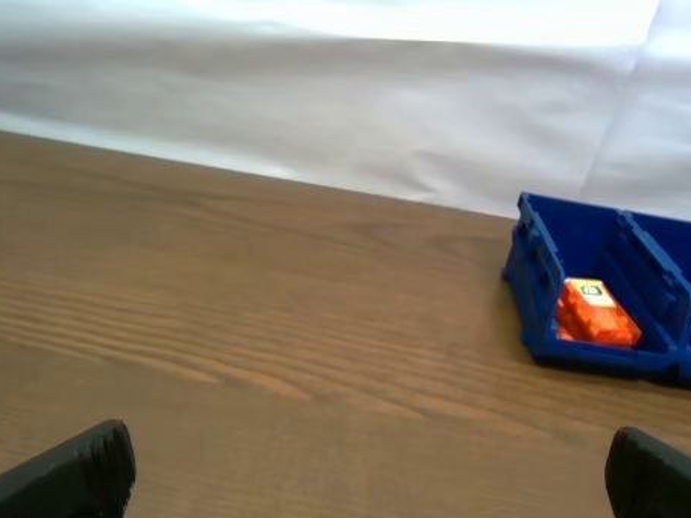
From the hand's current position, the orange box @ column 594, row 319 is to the right.
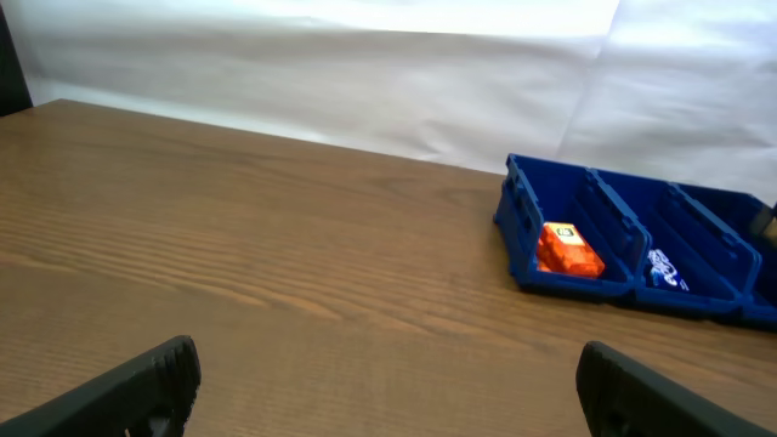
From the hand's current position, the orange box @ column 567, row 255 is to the right.
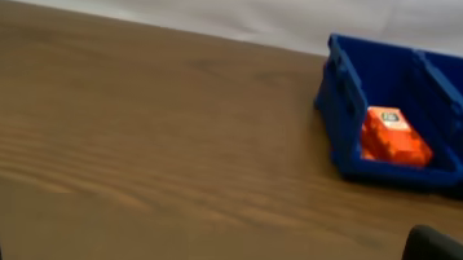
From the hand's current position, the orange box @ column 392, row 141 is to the right.
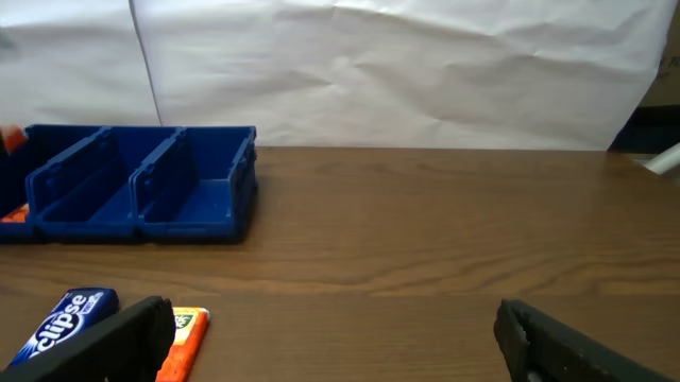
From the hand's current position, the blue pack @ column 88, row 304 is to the left.
